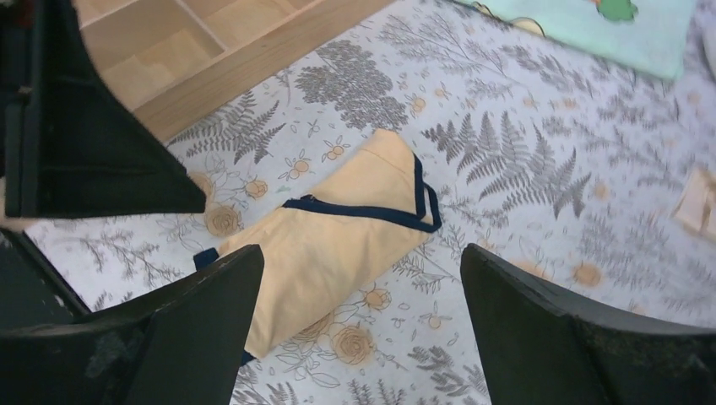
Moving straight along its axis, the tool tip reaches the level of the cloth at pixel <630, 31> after thirty-one centimetres.
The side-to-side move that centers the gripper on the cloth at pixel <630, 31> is twenty-nine centimetres to the right.
